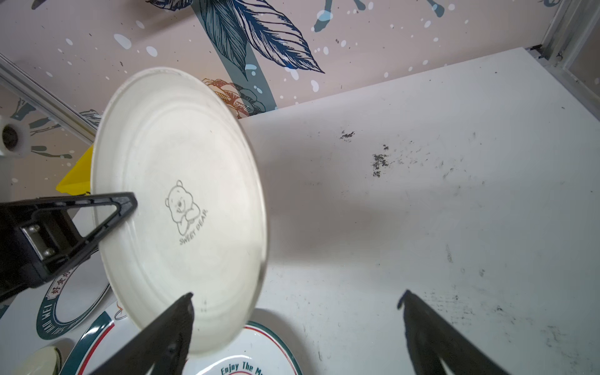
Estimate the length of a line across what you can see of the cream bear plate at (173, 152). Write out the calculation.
Physical size ≈ 18.6 cm
Edge pixels: (160, 67), (200, 353)
Apparent size = sqrt((200 - 160)^2 + (353 - 67)^2) = 289 px
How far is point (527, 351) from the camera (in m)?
0.20
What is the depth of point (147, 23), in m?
0.45
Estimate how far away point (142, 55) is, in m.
0.51
